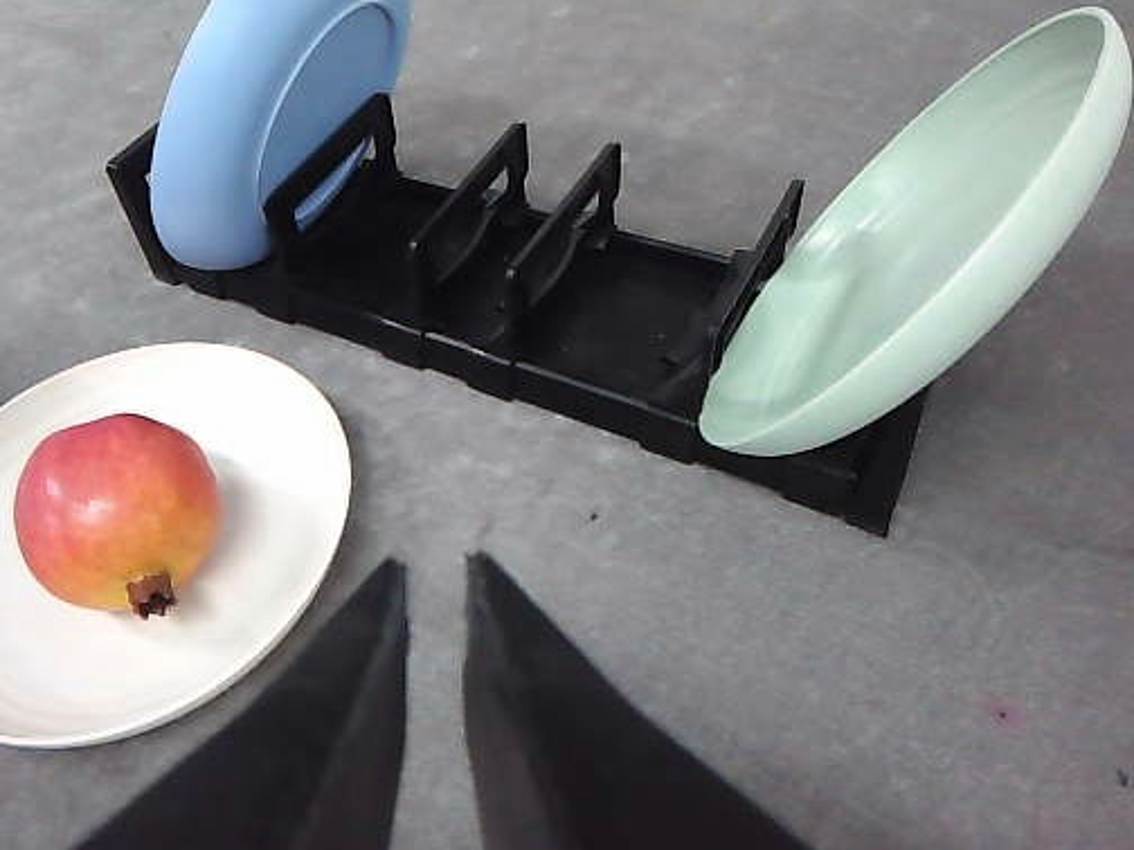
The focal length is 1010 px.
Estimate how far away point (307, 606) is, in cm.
40.1
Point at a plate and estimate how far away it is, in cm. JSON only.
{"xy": [21, 666], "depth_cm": 41.2}
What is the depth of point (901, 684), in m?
0.364
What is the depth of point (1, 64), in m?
0.811
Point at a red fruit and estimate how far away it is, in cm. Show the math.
Position in the image: (115, 498)
Opposite edges: (15, 495), (217, 527)
Apparent span = √((217 − 15)² + (527 − 495)²) = 205 px
True span ≈ 7.9 cm
Distance = focal length × true span / apparent span = 1010 × 7.9 / 205 = 38.9 cm
